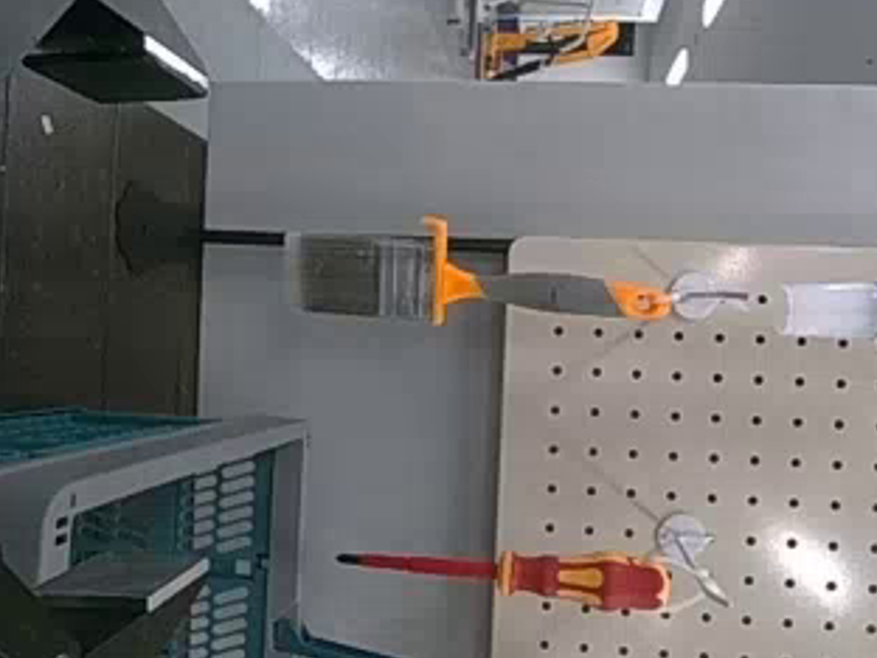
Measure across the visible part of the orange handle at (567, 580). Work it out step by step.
True span ≈ 9.9 cm
Endpoints: (498, 580), (670, 580)
Span in pixels = 670 − 498 = 172 px
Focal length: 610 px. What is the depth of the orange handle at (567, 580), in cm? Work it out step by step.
Depth = focal length × true span / span in pixels = 610 × 9.9 / 172 = 35.1 cm
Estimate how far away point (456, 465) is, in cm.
48.7
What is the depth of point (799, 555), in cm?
43.3
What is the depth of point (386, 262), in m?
0.366
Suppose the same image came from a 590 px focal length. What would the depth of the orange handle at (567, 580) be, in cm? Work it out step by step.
Depth = focal length × true span / span in pixels = 590 × 9.9 / 172 = 34.0 cm
